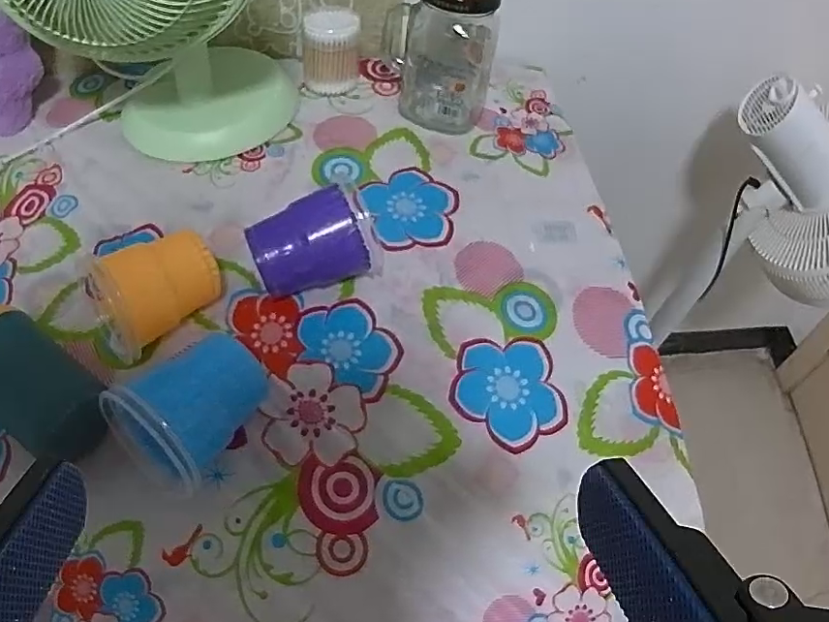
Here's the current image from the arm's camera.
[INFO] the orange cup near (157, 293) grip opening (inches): 2.3
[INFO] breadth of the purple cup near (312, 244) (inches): 2.9
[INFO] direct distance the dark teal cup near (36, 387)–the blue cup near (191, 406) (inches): 4.1
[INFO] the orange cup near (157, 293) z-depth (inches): 14.3
